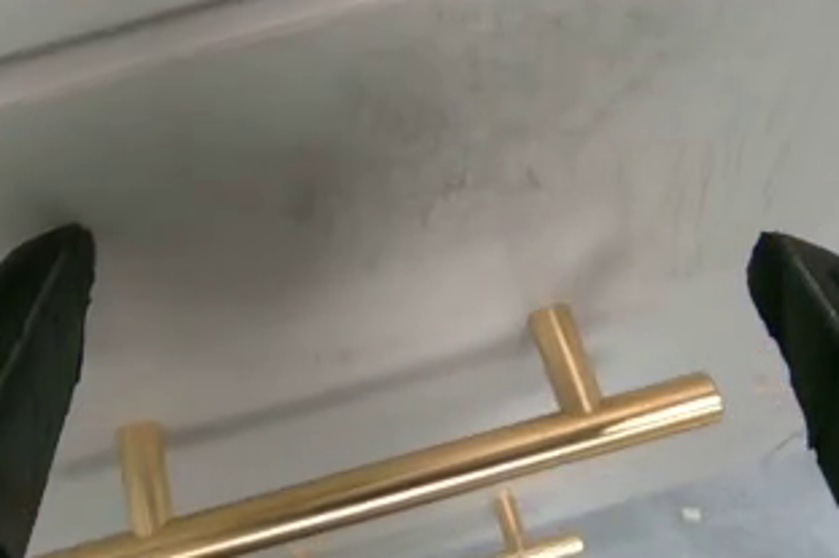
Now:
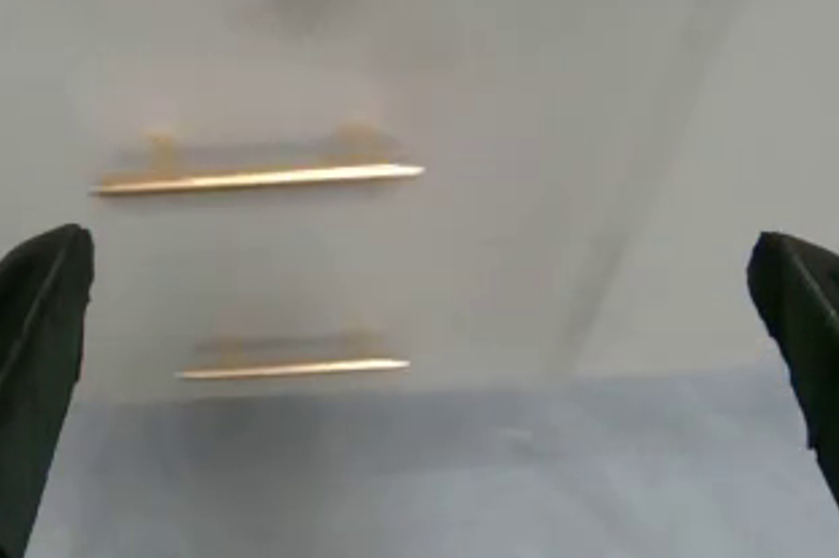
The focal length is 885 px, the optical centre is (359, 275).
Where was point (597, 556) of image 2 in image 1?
out of view
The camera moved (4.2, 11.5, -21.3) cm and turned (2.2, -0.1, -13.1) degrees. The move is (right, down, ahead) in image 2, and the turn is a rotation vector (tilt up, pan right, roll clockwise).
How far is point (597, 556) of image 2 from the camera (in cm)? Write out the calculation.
Same point in image 1: out of view, so can't triangulate
Depth ≈ 74.2 cm
